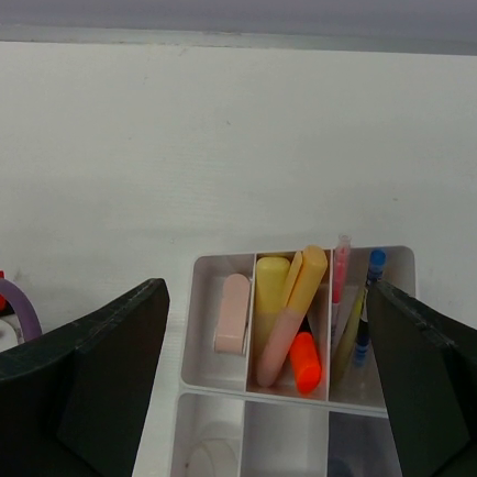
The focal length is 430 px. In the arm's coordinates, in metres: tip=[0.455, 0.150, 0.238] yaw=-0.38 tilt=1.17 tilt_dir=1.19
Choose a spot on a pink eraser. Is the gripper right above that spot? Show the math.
Pink eraser: pixel (230, 330)
Where the gripper would land: (269, 330)
Error right in the image: about -0.032 m
Error up in the image: about 0.004 m
Image right, in the arm's axes = (cos(yaw), sin(yaw)) = (cos(-0.38), sin(-0.38)) = (0.929, -0.371)
Image up, in the arm's axes = (-sin(yaw), cos(yaw)) = (0.371, 0.929)
Move = error right * image right + error up * image up = -0.032 * (0.929, -0.371) + 0.004 * (0.371, 0.929) = (-0.028, 0.016) m
New position = tip + move = (0.455, 0.150) + (-0.028, 0.016) = (0.427, 0.166) m
Distance to move = sqrt((-0.028)^2 + 0.016^2) = 0.032 m
Lined up (within 0.02 m)? 0.032 >= 0.02, so no
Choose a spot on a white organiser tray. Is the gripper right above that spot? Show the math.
White organiser tray: pixel (286, 436)
Where the gripper would land: (269, 330)
Error right in the image: about 0.012 m
Error up in the image: about -0.078 m
Image right, in the arm's axes = (cos(yaw), sin(yaw)) = (cos(-0.38), sin(-0.38)) = (0.929, -0.371)
Image up, in the arm's axes = (-sin(yaw), cos(yaw)) = (0.371, 0.929)
Move = error right * image right + error up * image up = 0.012 * (0.929, -0.371) + (-0.078) * (0.371, 0.929) = (-0.018, -0.077) m
New position = tip + move = (0.455, 0.150) + (-0.018, -0.077) = (0.437, 0.073) m
Distance to move = sqrt((-0.018)^2 + (-0.077)^2) = 0.079 m
Lined up (within 0.02 m)? 0.079 >= 0.02, so no
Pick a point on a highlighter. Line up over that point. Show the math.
Highlighter: pixel (306, 365)
Where the gripper would land: (269, 330)
Error right in the image: about 0.024 m
Error up in the image: about -0.024 m
Image right, in the arm's axes = (cos(yaw), sin(yaw)) = (cos(-0.38), sin(-0.38)) = (0.929, -0.371)
Image up, in the arm's axes = (-sin(yaw), cos(yaw)) = (0.371, 0.929)
Move = error right * image right + error up * image up = 0.024 * (0.929, -0.371) + (-0.024) * (0.371, 0.929) = (0.013, -0.031) m
New position = tip + move = (0.455, 0.150) + (0.013, -0.031) = (0.468, 0.119) m
Distance to move = sqrt(0.013^2 + (-0.031)^2) = 0.034 m
Lined up already (within 0.02 m)? 0.034 >= 0.02, so no
